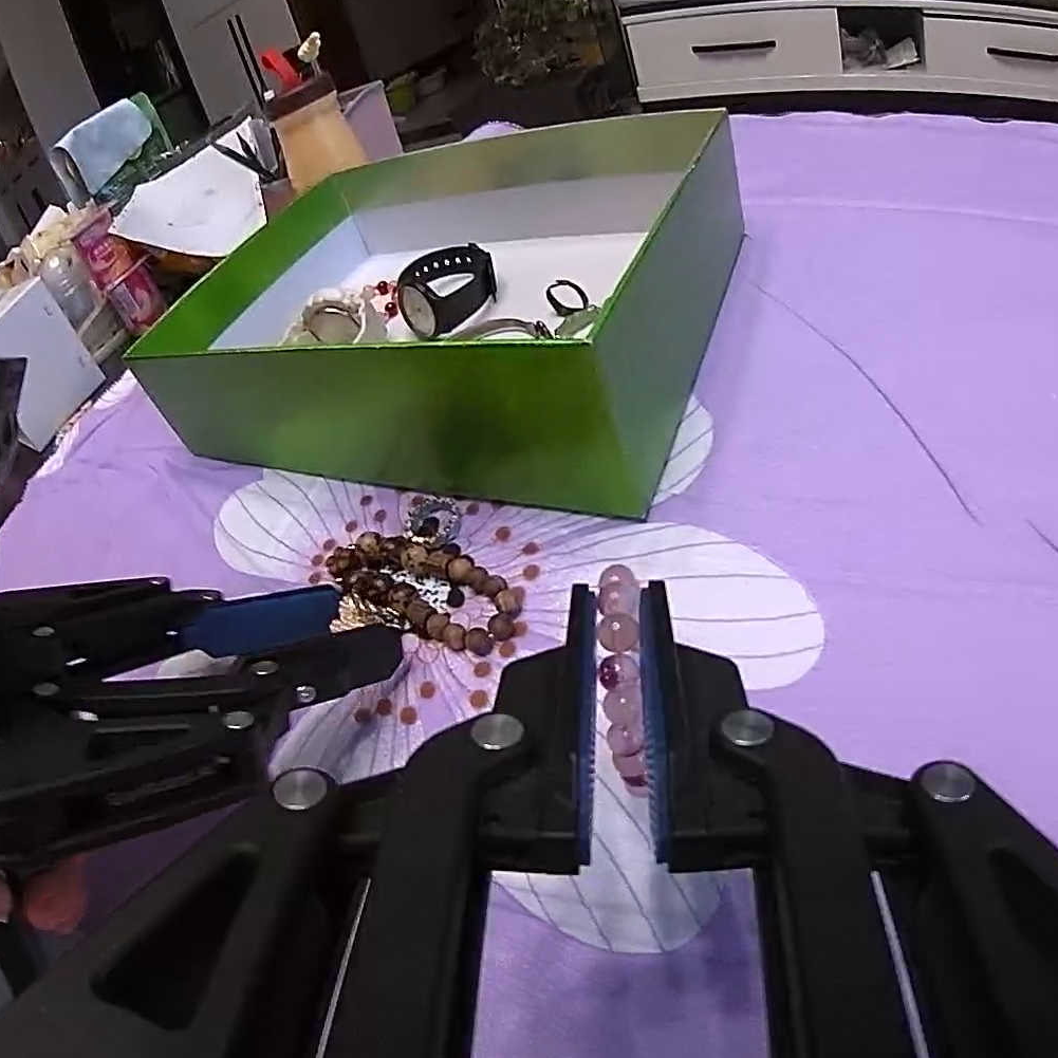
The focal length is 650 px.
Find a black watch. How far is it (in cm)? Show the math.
Position in the image: (433, 315)
Edge pixels: (399, 311), (493, 268)
Span in the image = √((493 - 399)² + (311 - 268)²) = 103 px
Real span ≈ 5.4 cm
Distance from the camera = focal length × real span / span in the image = 650 × 5.4 / 103 = 34.1 cm
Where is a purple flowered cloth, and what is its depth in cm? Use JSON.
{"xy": [1015, 487], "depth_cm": 19.1}
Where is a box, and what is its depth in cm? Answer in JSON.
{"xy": [569, 421], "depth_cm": 19.1}
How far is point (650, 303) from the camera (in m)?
0.205
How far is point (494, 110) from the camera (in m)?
1.715
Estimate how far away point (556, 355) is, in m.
0.173
